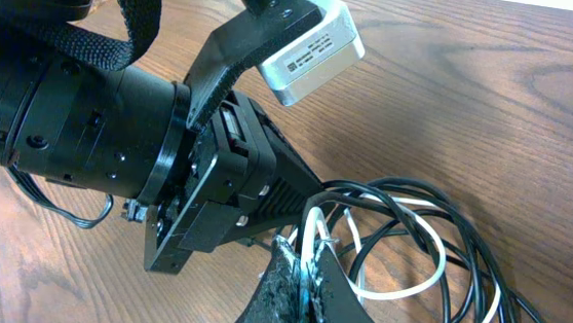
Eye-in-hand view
Query: Tell me the distance from the camera to the spot at pixel <81, 15>. In cm, please. Return JSON.
Result: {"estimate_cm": 11.5}
Query: what is distance of the spot at pixel <337, 314> to the camera
In cm, please. Return JSON.
Result: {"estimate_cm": 6.2}
Query: Report the depth value at the spot at pixel <94, 39>. In cm, please. Return JSON.
Result: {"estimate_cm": 12.2}
Query: Determine whether the spot at pixel <261, 308> or the spot at pixel <36, 104> is closer to the camera. Return JSON.
Result: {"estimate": "spot at pixel <261, 308>"}
